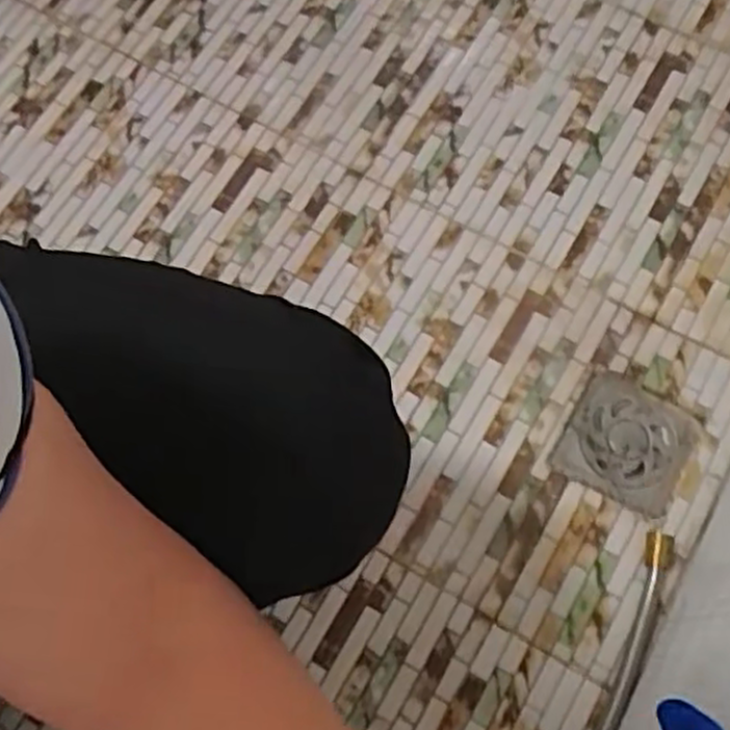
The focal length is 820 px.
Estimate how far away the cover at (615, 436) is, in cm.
68.4
